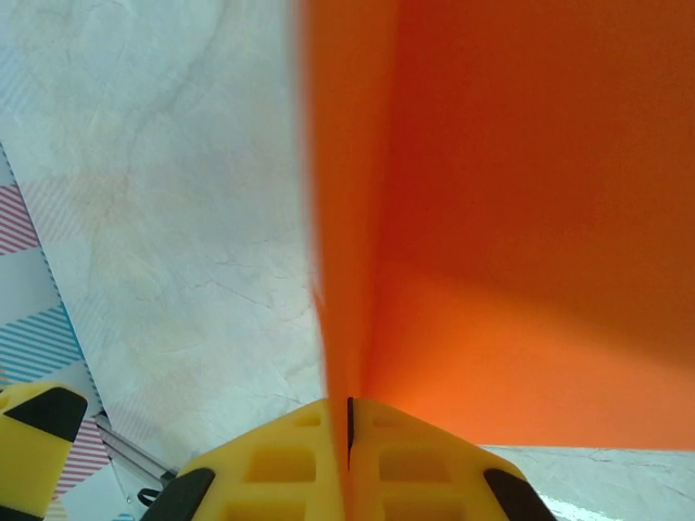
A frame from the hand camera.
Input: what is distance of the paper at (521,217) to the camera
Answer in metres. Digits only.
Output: 0.149
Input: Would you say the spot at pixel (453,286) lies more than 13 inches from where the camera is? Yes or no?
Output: No
